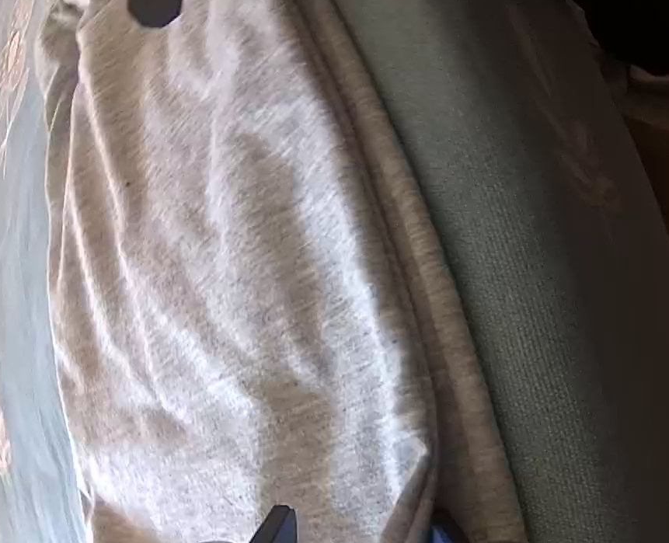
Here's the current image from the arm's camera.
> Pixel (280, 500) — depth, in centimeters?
about 18.0 centimeters
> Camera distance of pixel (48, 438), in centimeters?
about 37.0 centimeters
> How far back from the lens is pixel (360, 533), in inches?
about 6.3 inches
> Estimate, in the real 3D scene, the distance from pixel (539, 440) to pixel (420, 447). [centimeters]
about 3.0 centimeters
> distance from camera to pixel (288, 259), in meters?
about 0.185 meters
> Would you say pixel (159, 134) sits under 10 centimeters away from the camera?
nope
